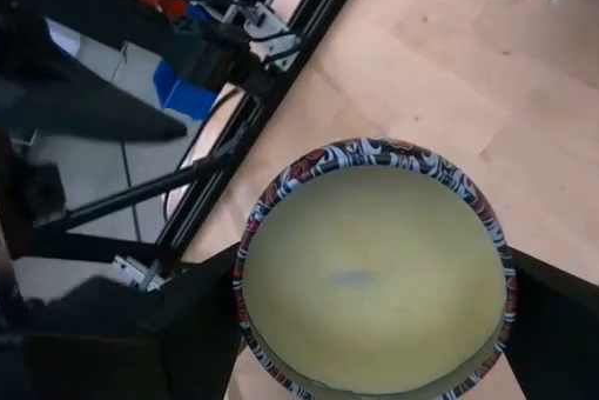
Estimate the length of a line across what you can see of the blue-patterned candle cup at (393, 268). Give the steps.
True size ≈ 6.0 cm
Endpoints: (234, 268), (513, 268)
Size in pixels = 513 - 234 = 279 px
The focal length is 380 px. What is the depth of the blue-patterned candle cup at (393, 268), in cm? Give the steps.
Depth = focal length × true size / size in pixels = 380 × 6.0 / 279 = 8.2 cm
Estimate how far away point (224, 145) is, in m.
0.616
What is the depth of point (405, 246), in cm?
8.6
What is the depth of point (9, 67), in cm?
12.3
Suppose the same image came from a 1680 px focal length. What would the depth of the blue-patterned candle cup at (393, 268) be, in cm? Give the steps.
Depth = focal length × true size / size in pixels = 1680 × 6.0 / 279 = 36.1 cm
